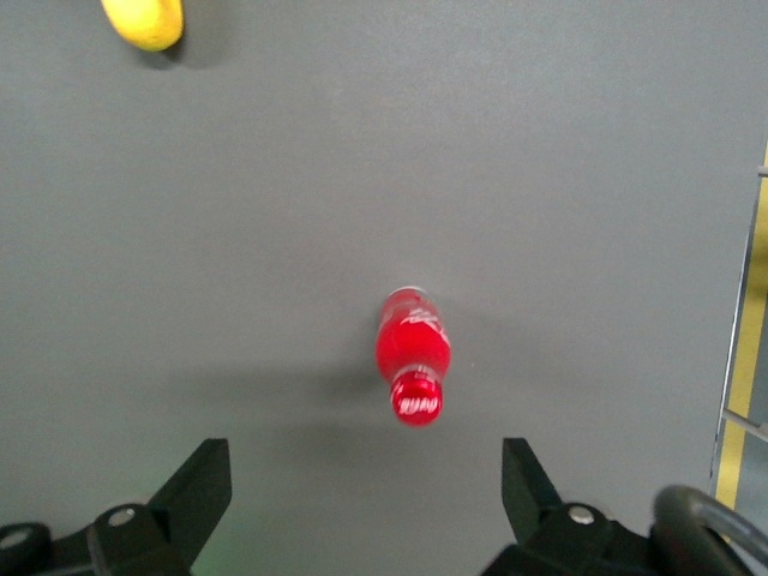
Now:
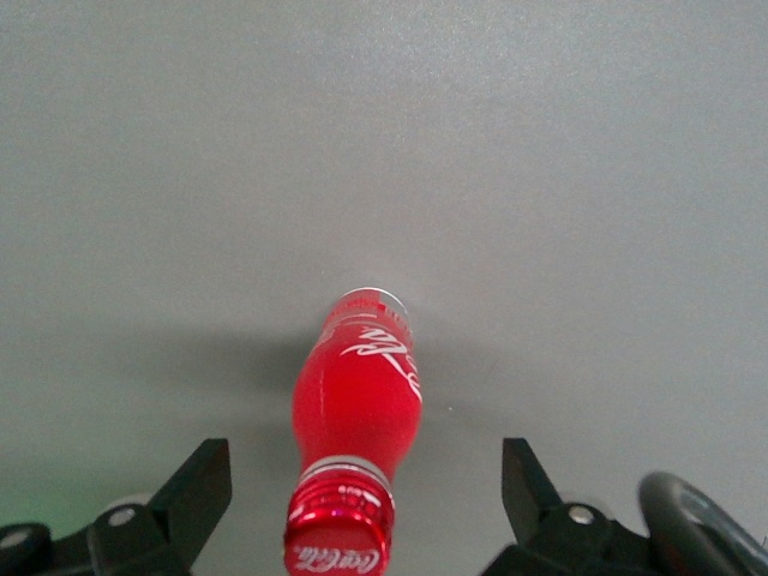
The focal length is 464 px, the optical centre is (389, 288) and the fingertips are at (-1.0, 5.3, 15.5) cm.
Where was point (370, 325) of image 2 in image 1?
[413, 307]
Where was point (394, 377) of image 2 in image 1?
[432, 333]
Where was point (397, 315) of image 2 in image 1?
[429, 302]
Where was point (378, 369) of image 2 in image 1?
[423, 329]
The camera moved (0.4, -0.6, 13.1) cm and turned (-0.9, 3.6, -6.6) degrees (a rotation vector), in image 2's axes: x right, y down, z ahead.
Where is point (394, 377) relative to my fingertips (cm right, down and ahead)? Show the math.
Match in image 1: (432, 333)
Lens distortion: small
With the camera's turn undone = (432, 333) rotated by (0.9, -3.6, 6.6) degrees = (398, 328)
Disparity in y = 328 - 377 = -49 px
Pixels from centre = 328 - 288 = 40 px
Depth = (focal length * move down - pixels from centre * move ahead) / disparity = (464 * (-0.6) - 40 * 13.1) / (-49) = (-278.4 - 524) / (-49) = -802.4 / (-49) = 16.4 cm
Right of the camera = (x - centre x) * depth / focal length = (394 - 389) * 16.4 / 464 = 0.2 cm
Down from the camera = (y - centre y) * depth / focal length = (377 - 288) * 16.4 / 464 = 3.1 cm
From the fingertips = (right, down, depth) - fingertips = (0.2, 3.1, 16.4) - (-1.0, 5.3, 15.5) = (1.2, -2.2, 0.9) cm
Is that point where the fingertips would close? no
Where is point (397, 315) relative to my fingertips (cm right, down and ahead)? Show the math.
Match in image 1: (429, 302)
Lens distortion: small
With the camera's turn undone = (429, 302) rotated by (0.9, -3.6, 6.6) degrees = (398, 298)
Disparity in y = 298 - 315 = -17 px
Pixels from centre = 298 - 288 = 10 px
Depth = (focal length * move down - pixels from centre * move ahead) / disparity = (464 * (-0.6) - 10 * 13.1) / (-17) = (-278.4 - 131) / (-17) = -409.4 / (-17) = 24.1 cm
Right of the camera = (x - centre x) * depth / focal length = (397 - 389) * 24.1 / 464 = 0.4 cm
Down from the camera = (y - centre y) * depth / focal length = (315 - 288) * 24.1 / 464 = 1.4 cm
From the fingertips = (right, down, depth) - fingertips = (0.4, 1.4, 24.1) - (-1.0, 5.3, 15.5) = (1.4, -3.9, 8.6) cm
Is that point where the fingertips would close? no
